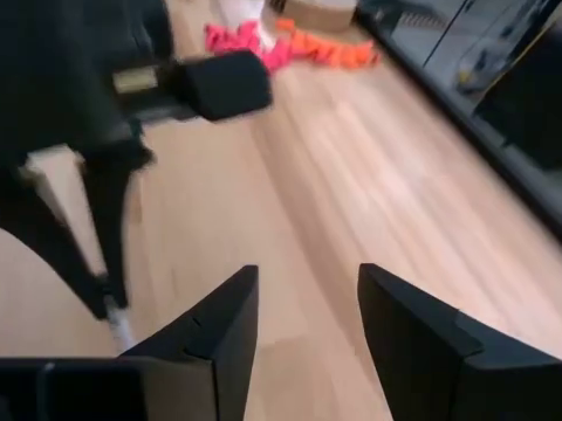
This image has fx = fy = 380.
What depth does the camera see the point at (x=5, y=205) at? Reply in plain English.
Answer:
From the lens, the point at (x=5, y=205) is about 13.4 cm away.
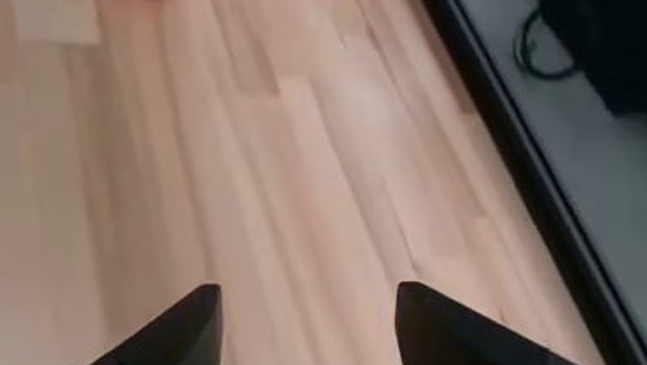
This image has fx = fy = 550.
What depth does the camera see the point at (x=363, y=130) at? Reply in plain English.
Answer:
From the lens, the point at (x=363, y=130) is about 33.6 cm away.
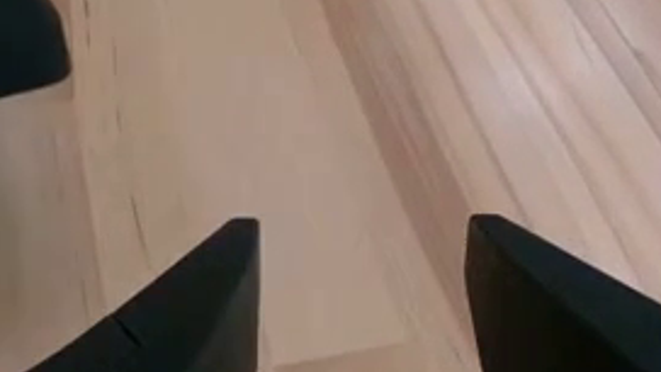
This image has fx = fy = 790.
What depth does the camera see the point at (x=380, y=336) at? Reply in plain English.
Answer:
From the lens, the point at (x=380, y=336) is about 25.7 cm away.
